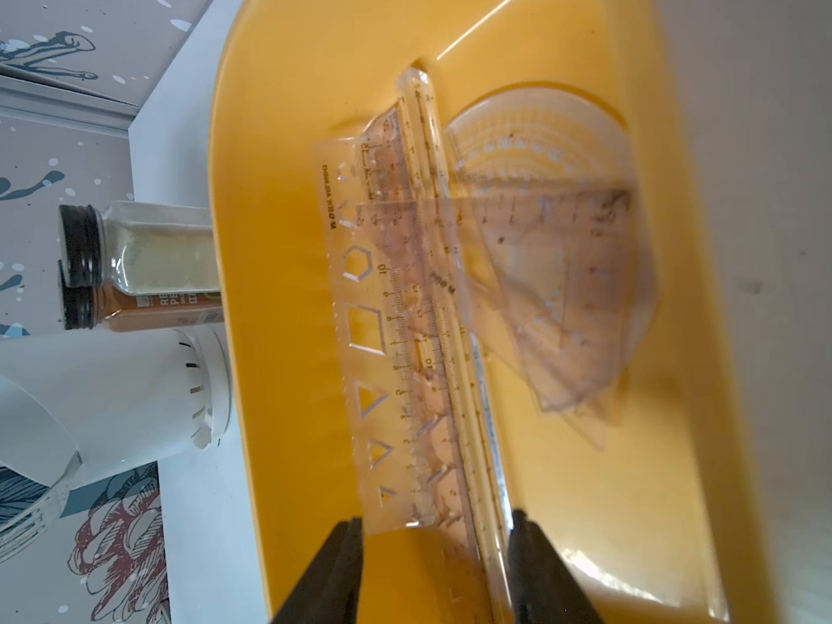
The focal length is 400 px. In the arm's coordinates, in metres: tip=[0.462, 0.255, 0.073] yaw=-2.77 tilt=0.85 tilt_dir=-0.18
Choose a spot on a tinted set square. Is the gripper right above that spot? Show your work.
Tinted set square: pixel (568, 308)
Spot straight below the gripper: (547, 467)
Error right in the picture ≈ 0.007 m
Error up in the picture ≈ 0.052 m
Picture right, in the arm's axes = (cos(yaw), sin(yaw)) = (cos(-2.77), sin(-2.77)) = (-0.932, -0.363)
Picture up, in the arm's axes = (-sin(yaw), cos(yaw)) = (0.363, -0.932)
Move = error right * picture right + error up * picture up = 0.007 * (-0.932, -0.363) + 0.052 * (0.363, -0.932) = (0.012, -0.051) m
New position = tip + move = (0.462, 0.255) + (0.012, -0.051) = (0.474, 0.204) m
Distance to move = sqrt(0.012^2 + (-0.051)^2) = 0.052 m
Lined up (within 0.02 m)? 0.052 >= 0.02, so no
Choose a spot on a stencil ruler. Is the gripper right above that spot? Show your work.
Stencil ruler: pixel (384, 344)
Spot straight below the gripper: (547, 467)
Error right in the picture ≈ -0.069 m
Error up in the picture ≈ 0.034 m
Picture right, in the arm's axes = (cos(yaw), sin(yaw)) = (cos(-2.77), sin(-2.77)) = (-0.932, -0.363)
Picture up, in the arm's axes = (-sin(yaw), cos(yaw)) = (0.363, -0.932)
Move = error right * picture right + error up * picture up = -0.069 * (-0.932, -0.363) + 0.034 * (0.363, -0.932) = (0.077, -0.007) m
New position = tip + move = (0.462, 0.255) + (0.077, -0.007) = (0.539, 0.248) m
Distance to move = sqrt(0.077^2 + (-0.007)^2) = 0.077 m
Lined up (within 0.02 m)? 0.077 >= 0.02, so no
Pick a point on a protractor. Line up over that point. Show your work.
Protractor: pixel (544, 141)
Spot straight below the gripper: (547, 467)
Error right in the picture ≈ 0.000 m
Error up in the picture ≈ 0.101 m
Picture right, in the arm's axes = (cos(yaw), sin(yaw)) = (cos(-2.77), sin(-2.77)) = (-0.932, -0.363)
Picture up, in the arm's axes = (-sin(yaw), cos(yaw)) = (0.363, -0.932)
Move = error right * picture right + error up * picture up = 0.000 * (-0.932, -0.363) + 0.101 * (0.363, -0.932) = (0.037, -0.094) m
New position = tip + move = (0.462, 0.255) + (0.037, -0.094) = (0.499, 0.161) m
Distance to move = sqrt(0.037^2 + (-0.094)^2) = 0.101 m
Lined up already (within 0.02 m)? 0.101 >= 0.02, so no
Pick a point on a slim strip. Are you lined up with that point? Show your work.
Slim strip: pixel (461, 361)
Spot straight below the gripper: (547, 467)
Error right in the picture ≈ -0.036 m
Error up in the picture ≈ 0.030 m
Picture right, in the arm's axes = (cos(yaw), sin(yaw)) = (cos(-2.77), sin(-2.77)) = (-0.932, -0.363)
Picture up, in the arm's axes = (-sin(yaw), cos(yaw)) = (0.363, -0.932)
Move = error right * picture right + error up * picture up = -0.036 * (-0.932, -0.363) + 0.030 * (0.363, -0.932) = (0.044, -0.015) m
New position = tip + move = (0.462, 0.255) + (0.044, -0.015) = (0.506, 0.240) m
Distance to move = sqrt(0.044^2 + (-0.015)^2) = 0.046 m
Lined up (within 0.02 m)? 0.046 >= 0.02, so no
